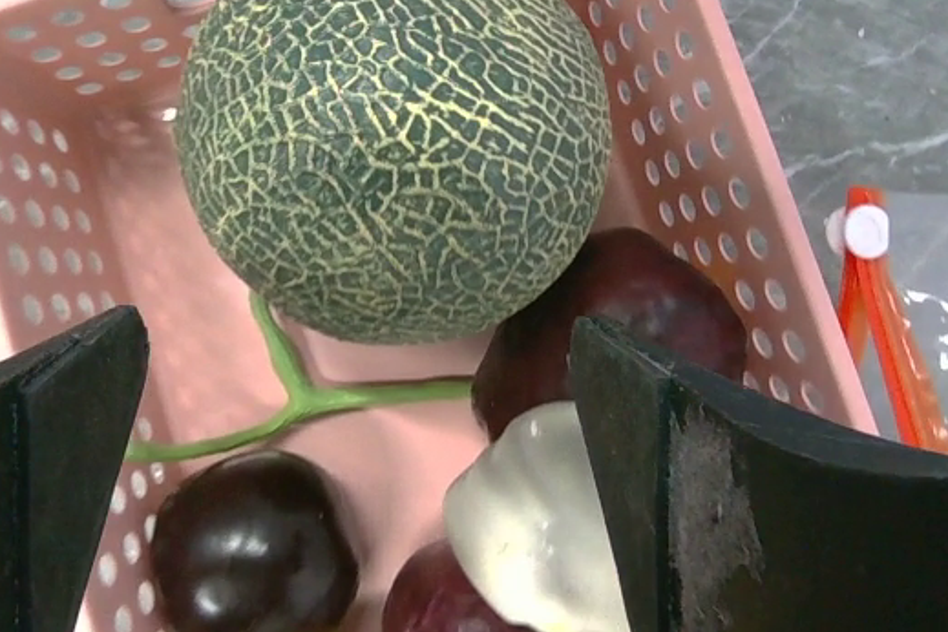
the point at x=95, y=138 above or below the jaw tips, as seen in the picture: above
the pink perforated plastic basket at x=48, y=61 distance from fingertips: 5.4 inches
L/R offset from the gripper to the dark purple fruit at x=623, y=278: right by 2.8 inches
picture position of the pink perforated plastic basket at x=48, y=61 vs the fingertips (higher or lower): higher
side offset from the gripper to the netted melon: right by 0.2 inches
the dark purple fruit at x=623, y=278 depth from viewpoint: 8.0 inches
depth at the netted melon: 5.8 inches
